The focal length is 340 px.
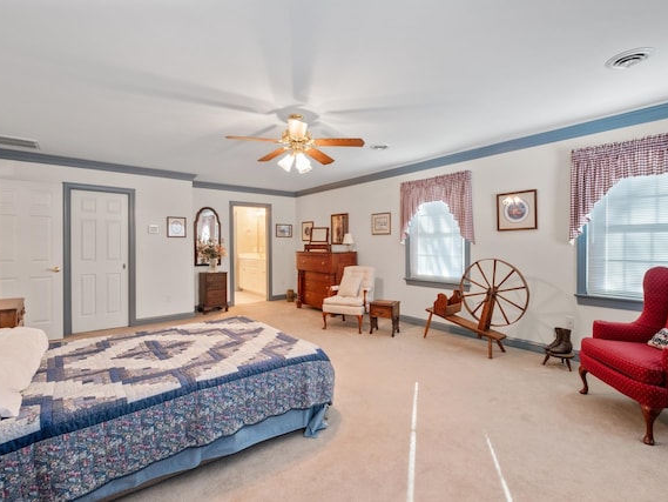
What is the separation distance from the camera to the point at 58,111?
313 centimetres

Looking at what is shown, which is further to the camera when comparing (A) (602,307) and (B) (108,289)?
(B) (108,289)

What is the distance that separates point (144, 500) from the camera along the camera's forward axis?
175 cm

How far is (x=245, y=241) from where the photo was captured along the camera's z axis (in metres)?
9.61

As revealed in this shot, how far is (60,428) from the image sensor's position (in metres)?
1.53

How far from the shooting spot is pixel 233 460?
2.06 metres

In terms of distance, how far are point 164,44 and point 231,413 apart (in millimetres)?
2239

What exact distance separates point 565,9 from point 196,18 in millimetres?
1994

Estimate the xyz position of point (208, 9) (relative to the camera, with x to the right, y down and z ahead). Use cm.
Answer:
(-66, -126, 180)

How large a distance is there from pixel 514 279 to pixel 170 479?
3.95 metres

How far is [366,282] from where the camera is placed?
5.41 m

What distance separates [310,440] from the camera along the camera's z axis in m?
2.26

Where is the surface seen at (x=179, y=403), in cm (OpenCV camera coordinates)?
(-82, 81, 182)

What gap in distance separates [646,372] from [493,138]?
2805 mm

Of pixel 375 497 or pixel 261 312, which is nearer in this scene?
pixel 375 497

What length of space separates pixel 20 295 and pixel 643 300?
22.6 ft

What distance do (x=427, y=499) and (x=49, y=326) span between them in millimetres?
5107

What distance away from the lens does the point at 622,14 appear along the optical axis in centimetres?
184

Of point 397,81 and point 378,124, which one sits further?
point 378,124

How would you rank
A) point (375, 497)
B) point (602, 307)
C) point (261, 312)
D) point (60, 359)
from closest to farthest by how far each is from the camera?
point (375, 497) < point (60, 359) < point (602, 307) < point (261, 312)

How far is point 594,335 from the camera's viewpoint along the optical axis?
2919 mm

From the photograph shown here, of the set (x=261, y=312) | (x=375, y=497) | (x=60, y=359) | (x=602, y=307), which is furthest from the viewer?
(x=261, y=312)

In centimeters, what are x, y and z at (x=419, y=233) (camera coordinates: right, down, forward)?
(136, -28, 533)
